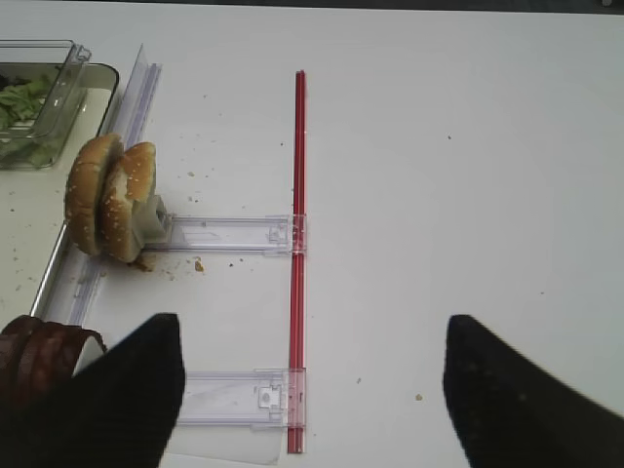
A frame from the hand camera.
jaw tips to the red strip at pixel (297, 280) forward along the gripper's pointing direction: 23.8 cm
the red strip at pixel (297, 280) sideways correction: Left by 1.2 cm
